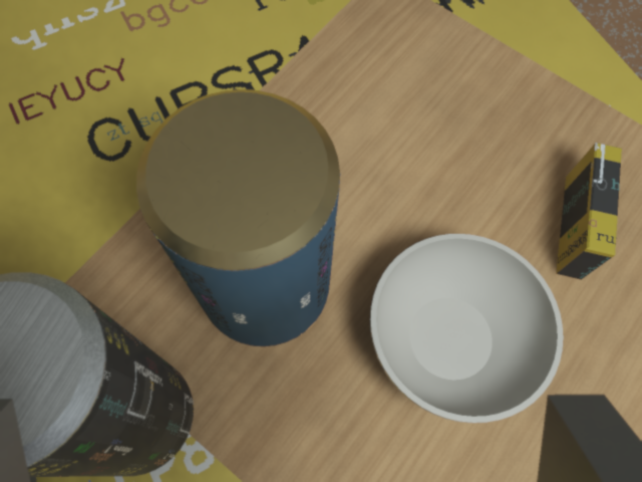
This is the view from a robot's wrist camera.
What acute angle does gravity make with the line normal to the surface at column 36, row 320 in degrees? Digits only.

0

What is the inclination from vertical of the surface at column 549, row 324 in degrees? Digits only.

10

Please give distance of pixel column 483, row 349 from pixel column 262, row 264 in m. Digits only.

0.153

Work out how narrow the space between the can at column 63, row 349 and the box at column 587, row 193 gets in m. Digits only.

0.193

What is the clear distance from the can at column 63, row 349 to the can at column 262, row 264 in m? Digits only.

0.027

